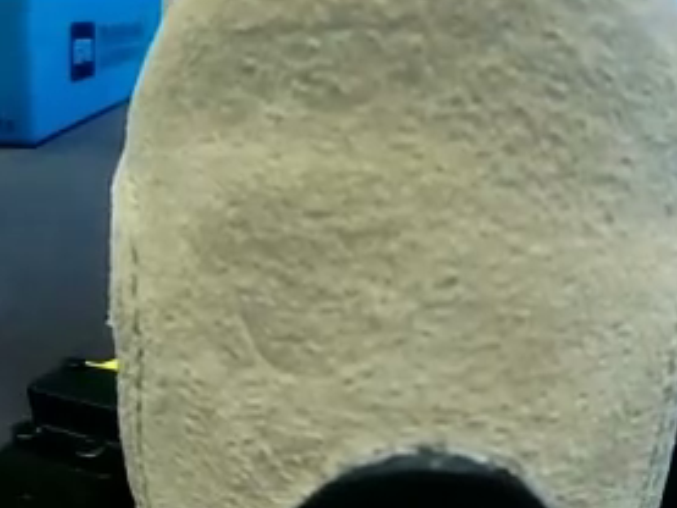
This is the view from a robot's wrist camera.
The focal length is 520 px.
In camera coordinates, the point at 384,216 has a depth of 4.5cm.
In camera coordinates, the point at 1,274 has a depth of 20.0cm.
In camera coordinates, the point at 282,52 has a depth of 4.5cm.
